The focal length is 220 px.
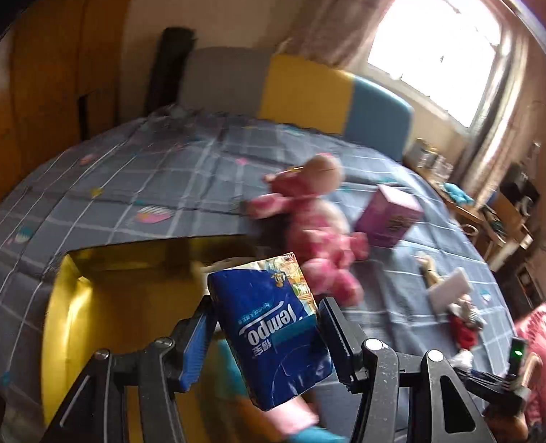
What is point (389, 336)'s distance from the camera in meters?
0.271

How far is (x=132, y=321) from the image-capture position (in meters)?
0.211

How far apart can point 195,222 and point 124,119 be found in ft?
3.959

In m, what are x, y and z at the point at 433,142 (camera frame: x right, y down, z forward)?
(1.141, -0.594, 1.200)

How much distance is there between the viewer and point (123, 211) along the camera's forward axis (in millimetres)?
346

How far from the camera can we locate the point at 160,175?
0.446 meters

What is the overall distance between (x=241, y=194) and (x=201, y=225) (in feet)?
0.413

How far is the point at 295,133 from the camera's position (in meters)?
0.756

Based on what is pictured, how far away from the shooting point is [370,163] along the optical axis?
744 millimetres

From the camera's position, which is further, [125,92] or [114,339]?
[125,92]

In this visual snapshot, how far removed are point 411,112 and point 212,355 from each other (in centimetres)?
127.7

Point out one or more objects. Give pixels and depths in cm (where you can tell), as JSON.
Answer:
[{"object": "blue Tempo tissue pack", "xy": [270, 332], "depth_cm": 8.7}, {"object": "yellow box", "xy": [64, 307]}]

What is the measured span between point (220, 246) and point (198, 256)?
34 millimetres

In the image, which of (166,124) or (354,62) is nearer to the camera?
(166,124)

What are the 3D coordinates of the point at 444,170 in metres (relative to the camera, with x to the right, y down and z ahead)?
(1.247, -0.404, 1.236)

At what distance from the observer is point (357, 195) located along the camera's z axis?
2.004 ft

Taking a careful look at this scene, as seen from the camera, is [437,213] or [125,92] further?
[125,92]

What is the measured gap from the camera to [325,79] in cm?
81.1
